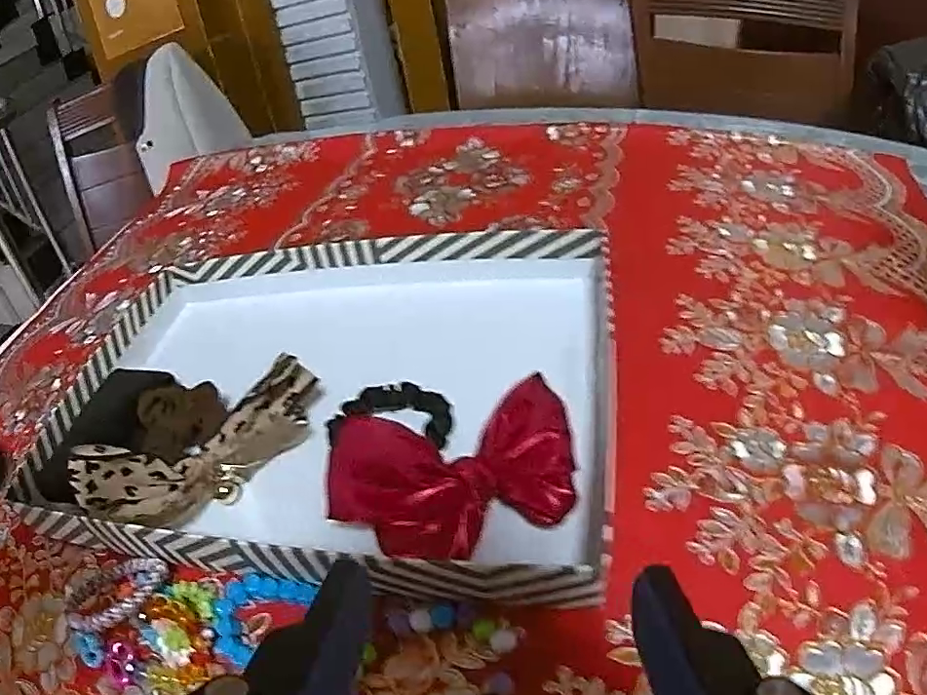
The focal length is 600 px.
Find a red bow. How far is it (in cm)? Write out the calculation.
Pixel: (389, 483)
Edges: (327, 506), (571, 450)
Size in pixels = sqrt((571 - 327)**2 + (506 - 450)**2) = 250 px
True size ~ 10.8 cm
Distance from the camera = focal length * true size / size in pixels = 600 * 10.8 / 250 = 25.9 cm
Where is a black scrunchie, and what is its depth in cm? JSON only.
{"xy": [378, 395], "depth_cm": 30.3}
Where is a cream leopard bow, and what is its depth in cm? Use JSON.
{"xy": [119, 483], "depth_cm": 24.6}
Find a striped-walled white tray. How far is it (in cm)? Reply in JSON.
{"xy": [454, 580], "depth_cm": 21.2}
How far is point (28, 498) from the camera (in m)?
0.270
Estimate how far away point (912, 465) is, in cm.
24.3
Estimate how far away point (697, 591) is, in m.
0.223
